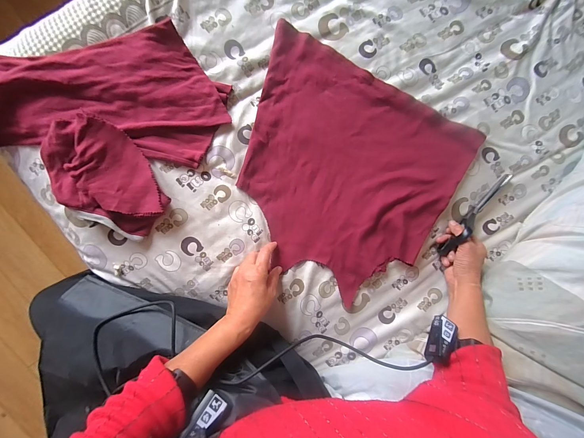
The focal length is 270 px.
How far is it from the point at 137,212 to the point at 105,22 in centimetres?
32.0

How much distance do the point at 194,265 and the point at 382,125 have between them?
1.514 ft

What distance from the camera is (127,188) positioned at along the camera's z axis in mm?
459

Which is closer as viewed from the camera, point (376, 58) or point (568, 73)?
point (376, 58)

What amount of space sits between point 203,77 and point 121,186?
0.793 feet

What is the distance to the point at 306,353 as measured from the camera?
548mm

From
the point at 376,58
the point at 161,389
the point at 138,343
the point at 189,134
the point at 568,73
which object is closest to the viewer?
the point at 161,389

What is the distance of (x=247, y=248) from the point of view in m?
0.514

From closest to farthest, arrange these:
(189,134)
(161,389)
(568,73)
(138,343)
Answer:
(161,389)
(138,343)
(189,134)
(568,73)

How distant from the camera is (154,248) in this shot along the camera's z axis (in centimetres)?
49.7

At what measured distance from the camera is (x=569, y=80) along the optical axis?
607mm

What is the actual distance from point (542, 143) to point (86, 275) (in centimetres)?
96.0

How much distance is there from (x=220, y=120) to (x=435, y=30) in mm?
488

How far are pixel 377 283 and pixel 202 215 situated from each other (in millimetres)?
368

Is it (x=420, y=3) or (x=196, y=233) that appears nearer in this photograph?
(x=196, y=233)

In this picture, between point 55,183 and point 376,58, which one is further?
point 376,58

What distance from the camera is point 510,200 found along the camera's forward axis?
1.927 ft

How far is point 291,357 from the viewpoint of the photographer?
0.444m

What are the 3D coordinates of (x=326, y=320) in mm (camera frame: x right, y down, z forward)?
(68, 202, 539)

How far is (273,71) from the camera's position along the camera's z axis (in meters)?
0.512

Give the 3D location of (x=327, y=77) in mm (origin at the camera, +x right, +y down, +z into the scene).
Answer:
(69, -278, 531)

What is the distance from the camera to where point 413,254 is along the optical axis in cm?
54.4

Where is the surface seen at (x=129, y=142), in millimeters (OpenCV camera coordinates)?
(-280, -132, 466)
